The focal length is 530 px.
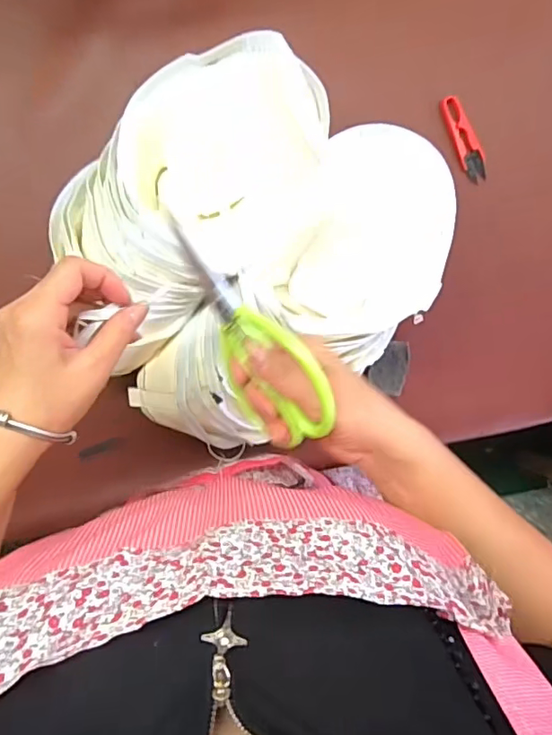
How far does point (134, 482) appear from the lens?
0.675 m

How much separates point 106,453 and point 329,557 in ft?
1.510

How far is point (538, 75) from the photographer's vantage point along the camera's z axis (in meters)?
0.590

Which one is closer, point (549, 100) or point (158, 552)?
point (158, 552)

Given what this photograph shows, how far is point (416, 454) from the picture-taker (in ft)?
1.257

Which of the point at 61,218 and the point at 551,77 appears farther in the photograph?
the point at 551,77

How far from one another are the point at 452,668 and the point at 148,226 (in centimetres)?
38.1

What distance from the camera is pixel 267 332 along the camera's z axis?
361 millimetres

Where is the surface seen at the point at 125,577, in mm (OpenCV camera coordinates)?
(-77, 107, 270)

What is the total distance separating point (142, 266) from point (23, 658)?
0.318 metres

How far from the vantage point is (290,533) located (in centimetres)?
29.3

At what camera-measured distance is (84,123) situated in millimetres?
583

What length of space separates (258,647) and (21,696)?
9.7 centimetres

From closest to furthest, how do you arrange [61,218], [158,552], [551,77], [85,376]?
[158,552]
[85,376]
[61,218]
[551,77]

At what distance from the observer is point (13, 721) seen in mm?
206

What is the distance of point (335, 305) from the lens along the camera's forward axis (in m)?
0.525

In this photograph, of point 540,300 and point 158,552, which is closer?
point 158,552

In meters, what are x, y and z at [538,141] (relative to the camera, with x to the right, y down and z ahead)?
(0.294, -0.255, 0.596)

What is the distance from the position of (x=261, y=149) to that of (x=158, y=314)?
0.180m

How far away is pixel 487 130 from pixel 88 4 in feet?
1.521

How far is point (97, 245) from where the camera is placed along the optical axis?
1.536 ft

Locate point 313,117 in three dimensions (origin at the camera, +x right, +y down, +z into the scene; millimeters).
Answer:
(32, -214, 442)

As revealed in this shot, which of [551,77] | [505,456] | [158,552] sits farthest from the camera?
[505,456]
